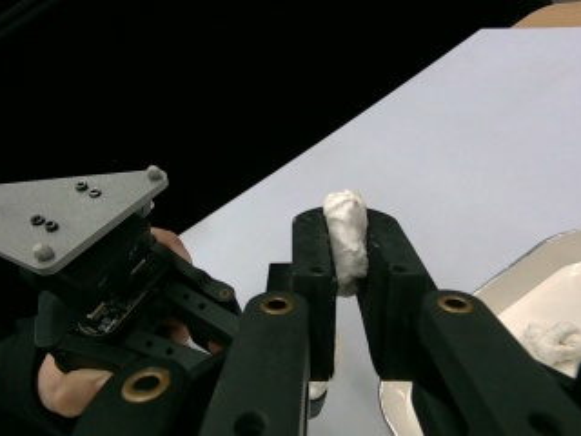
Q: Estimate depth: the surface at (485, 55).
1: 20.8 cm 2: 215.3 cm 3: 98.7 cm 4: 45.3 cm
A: 4
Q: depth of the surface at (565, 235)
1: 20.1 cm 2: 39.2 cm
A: 1
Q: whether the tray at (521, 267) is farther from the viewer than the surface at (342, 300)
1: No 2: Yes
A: 1
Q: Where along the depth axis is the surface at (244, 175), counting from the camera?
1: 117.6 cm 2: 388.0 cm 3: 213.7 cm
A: 1
